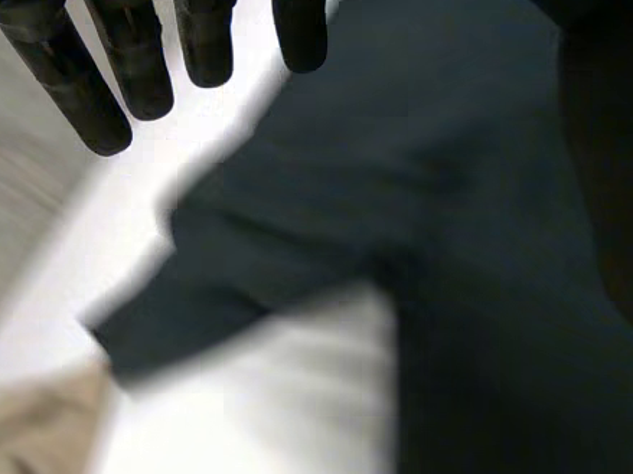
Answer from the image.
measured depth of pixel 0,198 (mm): 662
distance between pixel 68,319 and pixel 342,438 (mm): 382
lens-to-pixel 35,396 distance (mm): 413
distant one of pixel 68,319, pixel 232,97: pixel 232,97
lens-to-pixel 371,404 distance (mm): 265
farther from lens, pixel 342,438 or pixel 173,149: pixel 173,149
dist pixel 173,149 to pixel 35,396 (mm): 326
